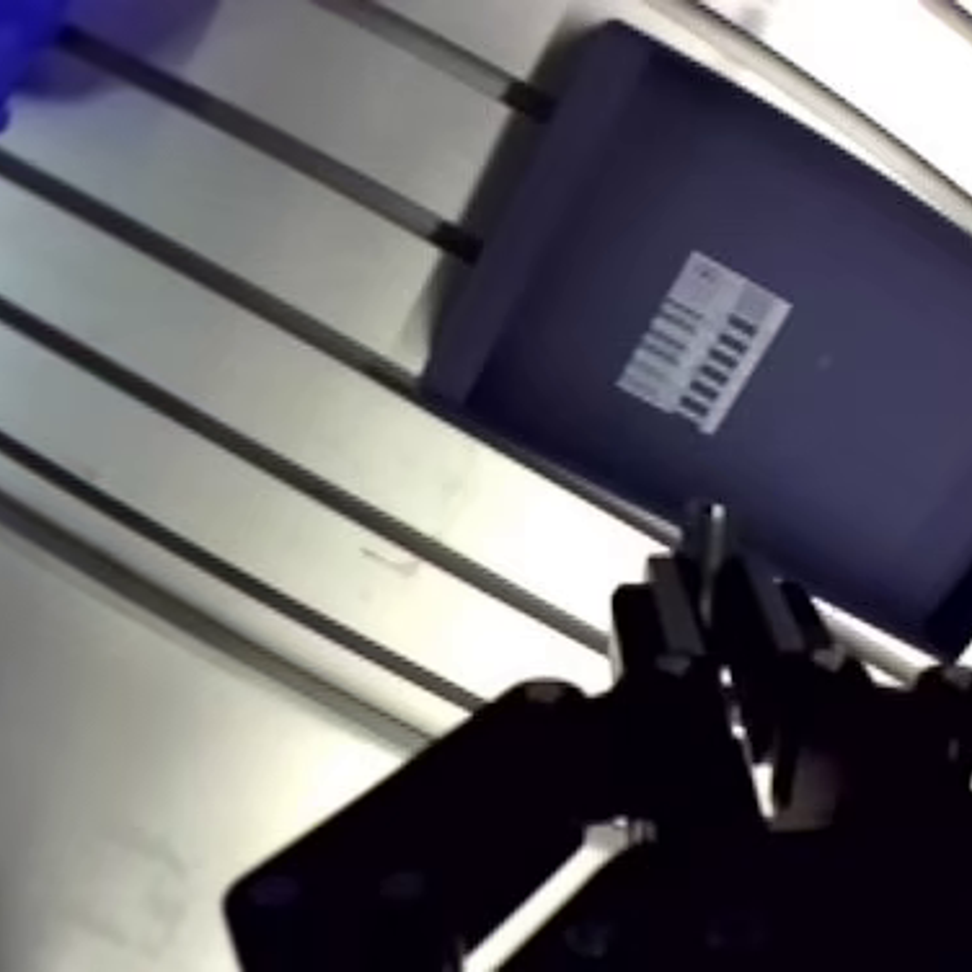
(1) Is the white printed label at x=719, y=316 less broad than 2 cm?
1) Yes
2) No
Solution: 2
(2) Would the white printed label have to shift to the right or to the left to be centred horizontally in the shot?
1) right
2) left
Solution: 2
